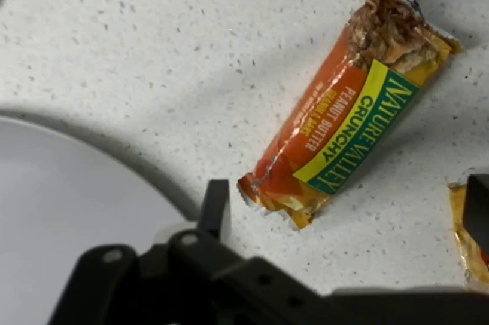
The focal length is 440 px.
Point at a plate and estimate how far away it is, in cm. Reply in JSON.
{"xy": [5, 196], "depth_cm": 25.1}
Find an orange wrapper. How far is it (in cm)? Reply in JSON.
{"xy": [390, 52], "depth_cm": 18.5}
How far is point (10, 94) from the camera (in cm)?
23.0
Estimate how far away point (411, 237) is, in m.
0.250
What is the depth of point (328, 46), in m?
0.211
